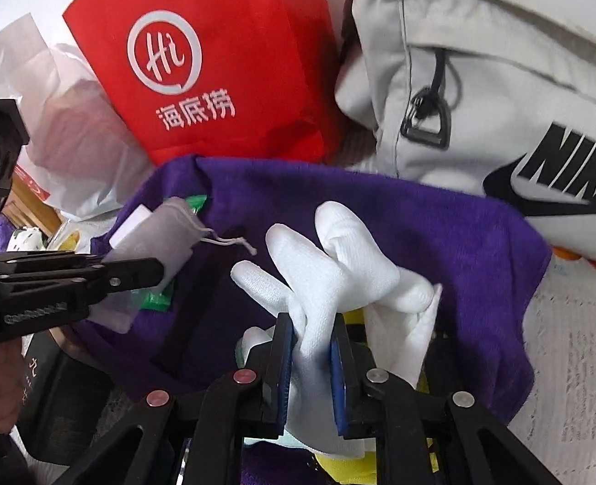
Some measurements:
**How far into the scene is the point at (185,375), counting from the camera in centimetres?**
17.3 cm.

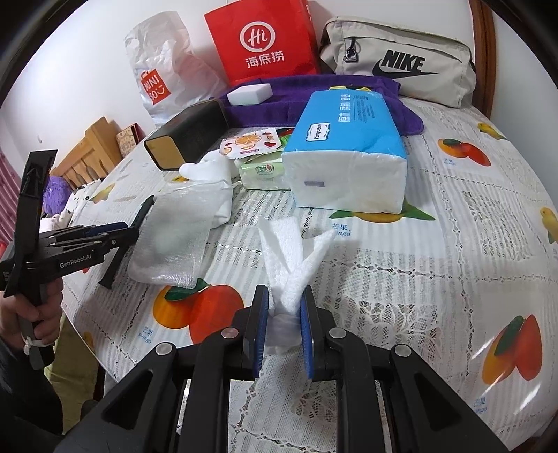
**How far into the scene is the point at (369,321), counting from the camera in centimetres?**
11.3 cm.

